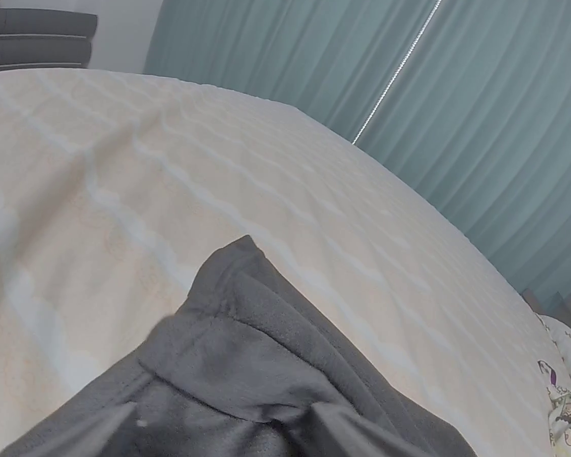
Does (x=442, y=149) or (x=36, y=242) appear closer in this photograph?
(x=36, y=242)

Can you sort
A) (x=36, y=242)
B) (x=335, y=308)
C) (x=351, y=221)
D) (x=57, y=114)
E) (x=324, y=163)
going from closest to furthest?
1. (x=36, y=242)
2. (x=335, y=308)
3. (x=57, y=114)
4. (x=351, y=221)
5. (x=324, y=163)

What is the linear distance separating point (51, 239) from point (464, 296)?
20.90 inches

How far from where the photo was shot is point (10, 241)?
8.6cm

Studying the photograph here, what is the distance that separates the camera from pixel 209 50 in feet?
5.114

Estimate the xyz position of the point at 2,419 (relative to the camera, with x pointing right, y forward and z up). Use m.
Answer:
(-0.089, 0.039, -0.059)

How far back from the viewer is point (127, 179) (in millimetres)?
176

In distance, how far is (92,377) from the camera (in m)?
0.070

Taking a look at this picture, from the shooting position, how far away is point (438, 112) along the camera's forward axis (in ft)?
4.116

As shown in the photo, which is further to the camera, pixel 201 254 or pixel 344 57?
pixel 344 57

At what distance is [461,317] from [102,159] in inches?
17.50

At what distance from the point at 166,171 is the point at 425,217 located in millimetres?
700

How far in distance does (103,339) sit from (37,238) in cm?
6.9

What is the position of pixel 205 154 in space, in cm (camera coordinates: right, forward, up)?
(-8.3, 27.7, 8.1)

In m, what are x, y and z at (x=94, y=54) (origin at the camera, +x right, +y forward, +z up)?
(-1.120, 1.294, 1.196)

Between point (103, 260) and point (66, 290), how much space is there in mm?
26

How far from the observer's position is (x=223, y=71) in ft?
5.202

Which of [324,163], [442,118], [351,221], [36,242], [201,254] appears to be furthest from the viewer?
[442,118]

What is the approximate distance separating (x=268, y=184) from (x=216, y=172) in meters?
0.061

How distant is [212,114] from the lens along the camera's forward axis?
441mm

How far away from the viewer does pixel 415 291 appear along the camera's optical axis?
0.962ft

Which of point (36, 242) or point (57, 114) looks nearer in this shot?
point (36, 242)

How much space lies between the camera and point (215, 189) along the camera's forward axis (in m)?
0.225
